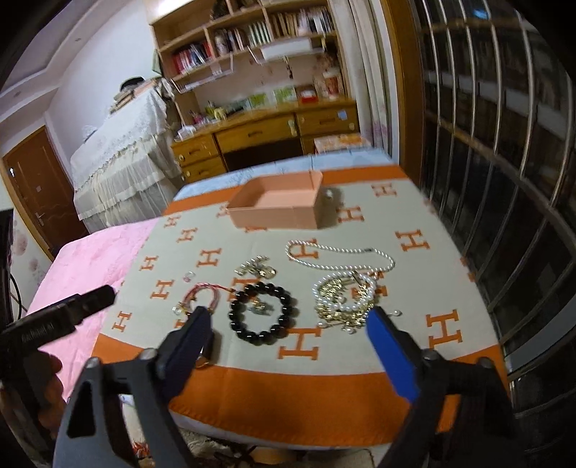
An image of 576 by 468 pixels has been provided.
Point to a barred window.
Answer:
(504, 179)

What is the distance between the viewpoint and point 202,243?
1.387ft

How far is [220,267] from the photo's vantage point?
14.20 inches

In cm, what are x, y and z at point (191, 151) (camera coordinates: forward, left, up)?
(123.0, 62.9, 62.4)

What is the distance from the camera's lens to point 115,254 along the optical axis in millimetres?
760

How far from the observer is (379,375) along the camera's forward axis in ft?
0.62

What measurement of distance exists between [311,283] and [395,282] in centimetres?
11.4

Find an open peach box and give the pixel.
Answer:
(279,205)

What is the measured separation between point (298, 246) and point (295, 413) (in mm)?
246

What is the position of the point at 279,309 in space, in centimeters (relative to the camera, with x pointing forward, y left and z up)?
(27.9, 1.2, -7.9)

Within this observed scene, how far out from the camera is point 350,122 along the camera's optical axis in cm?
103.1

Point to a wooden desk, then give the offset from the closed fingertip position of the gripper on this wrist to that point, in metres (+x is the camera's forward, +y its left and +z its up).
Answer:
[262, 140], offset (1.038, 0.154, 0.659)

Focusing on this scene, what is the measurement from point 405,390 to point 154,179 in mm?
1646

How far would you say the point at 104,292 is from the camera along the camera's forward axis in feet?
0.45

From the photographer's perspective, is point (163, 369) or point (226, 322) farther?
point (226, 322)

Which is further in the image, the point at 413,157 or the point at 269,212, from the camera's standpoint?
the point at 413,157

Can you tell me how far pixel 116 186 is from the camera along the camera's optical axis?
1.32 metres

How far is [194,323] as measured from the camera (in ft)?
0.30

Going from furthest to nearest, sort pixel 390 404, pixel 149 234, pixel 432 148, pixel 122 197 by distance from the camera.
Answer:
pixel 122 197, pixel 432 148, pixel 149 234, pixel 390 404

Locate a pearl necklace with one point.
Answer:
[338,257]

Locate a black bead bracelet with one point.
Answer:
(264, 313)

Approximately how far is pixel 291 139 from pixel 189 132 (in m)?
0.69
